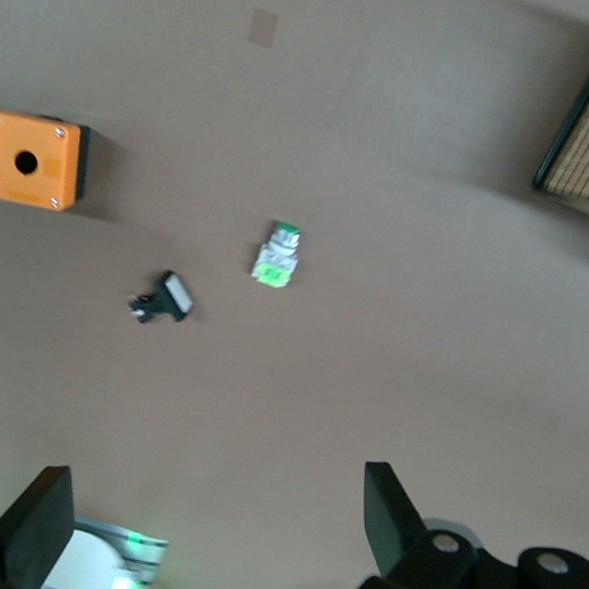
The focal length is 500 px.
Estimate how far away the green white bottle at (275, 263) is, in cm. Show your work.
True span ≈ 6.8 cm
Endpoints: (267, 285), (290, 224)
Apparent span = sqrt((290 - 267)^2 + (285 - 224)^2) = 65 px
Distance = focal length * true span / apparent span = 500 * 6.8 / 65 = 52.3 cm
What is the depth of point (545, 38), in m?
0.466
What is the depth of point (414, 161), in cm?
50.5
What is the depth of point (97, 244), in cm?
53.6
